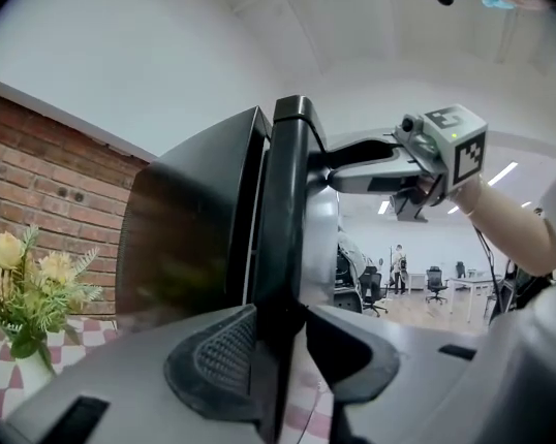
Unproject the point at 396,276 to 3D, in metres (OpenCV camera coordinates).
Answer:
(3.890, 1.766, 4.194)

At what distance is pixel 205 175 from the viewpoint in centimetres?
14.2

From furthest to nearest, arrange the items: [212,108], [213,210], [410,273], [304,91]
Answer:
[410,273] > [304,91] > [212,108] > [213,210]

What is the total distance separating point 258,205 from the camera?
0.140 m

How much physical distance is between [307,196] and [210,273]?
96 mm

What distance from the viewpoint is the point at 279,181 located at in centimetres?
11.0

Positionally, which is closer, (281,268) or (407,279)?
(281,268)

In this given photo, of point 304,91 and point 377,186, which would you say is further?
point 304,91

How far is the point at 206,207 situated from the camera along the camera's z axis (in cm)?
13.2

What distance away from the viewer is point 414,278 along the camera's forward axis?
3.874 metres

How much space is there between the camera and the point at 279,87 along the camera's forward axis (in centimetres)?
148.7

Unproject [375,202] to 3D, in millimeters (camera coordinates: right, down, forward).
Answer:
(3262, -667, 4688)

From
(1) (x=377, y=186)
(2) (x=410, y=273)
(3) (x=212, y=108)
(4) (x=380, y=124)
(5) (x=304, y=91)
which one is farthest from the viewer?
(2) (x=410, y=273)

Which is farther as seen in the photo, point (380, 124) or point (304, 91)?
point (304, 91)

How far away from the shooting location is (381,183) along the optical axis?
0.476 ft

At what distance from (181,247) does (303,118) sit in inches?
6.36

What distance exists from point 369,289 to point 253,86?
3679 millimetres

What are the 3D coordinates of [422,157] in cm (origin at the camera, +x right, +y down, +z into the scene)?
(15.9, -7.4, 12.8)

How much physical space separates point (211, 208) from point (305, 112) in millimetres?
114

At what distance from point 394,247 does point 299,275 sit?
567.1cm

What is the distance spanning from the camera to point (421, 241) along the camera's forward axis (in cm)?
388.9

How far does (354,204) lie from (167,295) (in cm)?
564.9

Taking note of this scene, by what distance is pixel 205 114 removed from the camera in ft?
2.387
